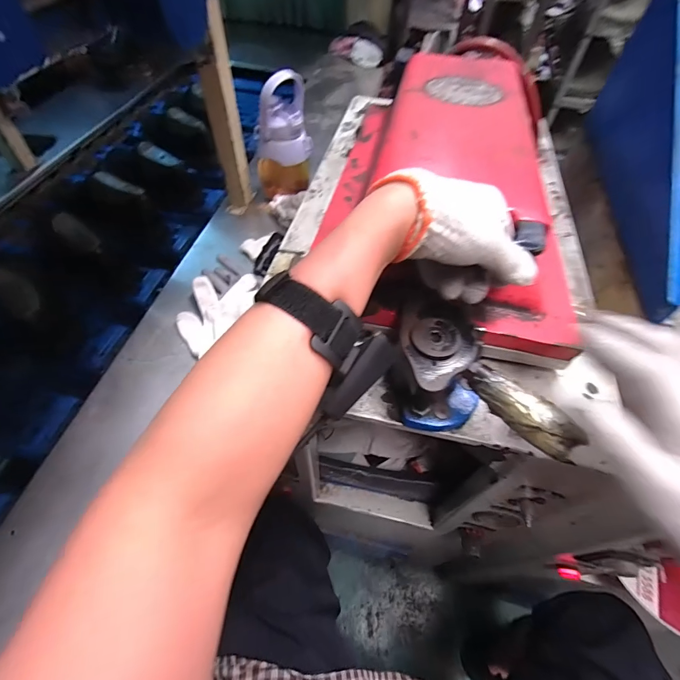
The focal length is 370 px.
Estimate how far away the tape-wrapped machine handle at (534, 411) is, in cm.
28.3
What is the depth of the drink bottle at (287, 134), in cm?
71.8
